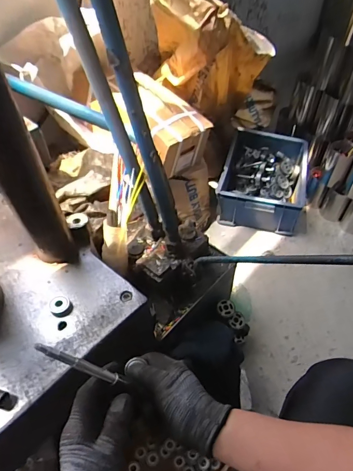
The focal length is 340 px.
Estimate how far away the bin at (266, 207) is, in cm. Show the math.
Endpoints: (263, 131), (264, 231)
True size ~ 38.1 cm
Size in the image = sqrt((264 - 263)**2 + (231 - 131)**2) = 100 px
Depth = focal length * true size / size in the image = 340 * 38.1 / 100 = 129.5 cm
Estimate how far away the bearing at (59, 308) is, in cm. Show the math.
Endpoints: (49, 307), (73, 307)
True size ~ 3.7 cm
Size in the image = 73 - 49 = 24 px
Depth = focal length * true size / size in the image = 340 * 3.7 / 24 = 52.4 cm
